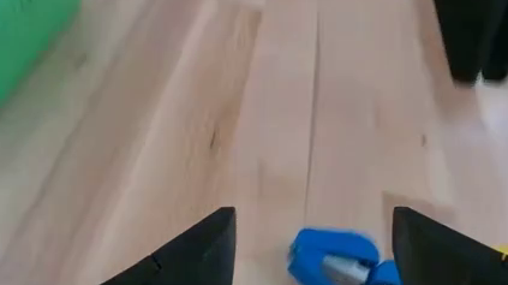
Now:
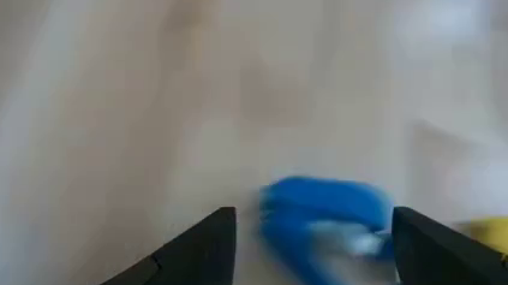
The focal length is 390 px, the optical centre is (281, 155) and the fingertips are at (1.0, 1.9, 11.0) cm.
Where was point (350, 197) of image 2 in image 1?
[346, 240]
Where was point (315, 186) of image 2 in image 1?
[322, 234]
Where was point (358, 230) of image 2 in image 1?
[355, 264]
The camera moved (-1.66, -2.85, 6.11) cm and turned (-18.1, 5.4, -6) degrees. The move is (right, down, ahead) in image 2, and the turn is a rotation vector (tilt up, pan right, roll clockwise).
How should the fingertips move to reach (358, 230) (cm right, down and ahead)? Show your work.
Same point in image 1: (355, 264)
Lens distortion: small
With the camera's turn undone = (355, 264) rotated by (18.1, -5.4, 6) degrees = (310, 143)
Disparity in y = 143 - 230 = -87 px
Pixels from centre = 143 - 155 = -12 px
Depth = (focal length * move down - pixels from centre * move ahead) / disparity = (390 * (-2.85) - (-12) * 6.11) / (-87) = (-1111.5 - (-73.32)) / (-87) = -1038.18 / (-87) = 11.9 cm
Right of the camera = (x - centre x) * depth / focal length = (358 - 281) * 11.9 / 390 = 2.3 cm
Down from the camera = (y - centre y) * depth / focal length = (230 - 155) * 11.9 / 390 = 2.3 cm
Offset = (right, down, depth) - fingertips = (2.3, 2.3, 11.9) - (1.0, 1.9, 11.0) = (1.3, 0.4, 0.9) cm
If I closed now, would that point be between the fingertips? maybe
